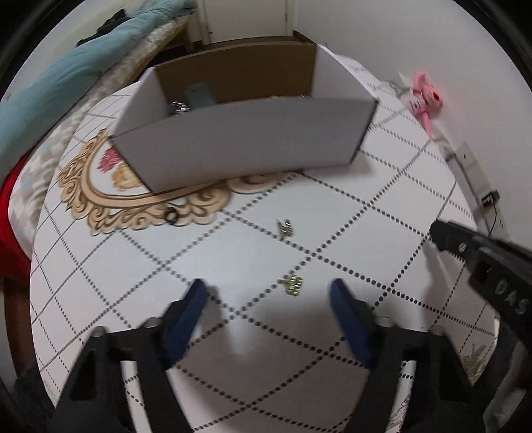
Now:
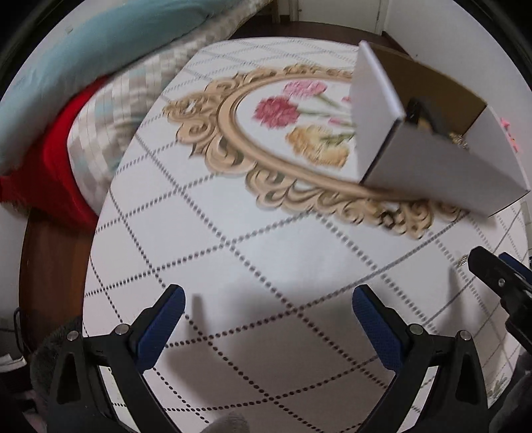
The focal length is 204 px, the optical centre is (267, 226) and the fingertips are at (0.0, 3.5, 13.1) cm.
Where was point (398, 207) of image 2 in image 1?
[185, 200]
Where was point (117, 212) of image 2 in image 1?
[37, 262]
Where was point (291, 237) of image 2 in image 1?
[105, 252]
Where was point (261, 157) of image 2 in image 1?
[97, 197]
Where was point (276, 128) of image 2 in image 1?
[108, 171]
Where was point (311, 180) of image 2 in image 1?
[120, 204]
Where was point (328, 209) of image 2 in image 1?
[126, 224]
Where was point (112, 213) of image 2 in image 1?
[35, 263]
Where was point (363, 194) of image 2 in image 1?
[153, 201]
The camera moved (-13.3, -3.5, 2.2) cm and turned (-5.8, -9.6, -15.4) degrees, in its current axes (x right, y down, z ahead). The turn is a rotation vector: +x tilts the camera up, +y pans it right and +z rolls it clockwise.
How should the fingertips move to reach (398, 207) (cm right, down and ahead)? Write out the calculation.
Same point in image 1: (185, 200)
Lens distortion: too large to triangulate
Estimated depth: about 13.7 cm
Right of the camera: about 10.3 cm
Down from the camera: about -1.5 cm
From the fingertips = (right, down, depth) - fingertips = (10.3, -1.5, 13.7) - (0.0, 3.5, 13.1) = (10.3, -5.0, 0.6) cm
Between the fingers? no
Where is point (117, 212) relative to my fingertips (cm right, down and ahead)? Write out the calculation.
Same point in image 1: (37, 262)
Lens distortion: too large to triangulate
Estimated depth: about 15.5 cm
Right of the camera: about -14.1 cm
Down from the camera: about -1.3 cm
From the fingertips = (right, down, depth) - fingertips = (-14.1, -1.3, 15.5) - (0.0, 3.5, 13.1) = (-14.1, -4.8, 2.4) cm
Between the fingers? no
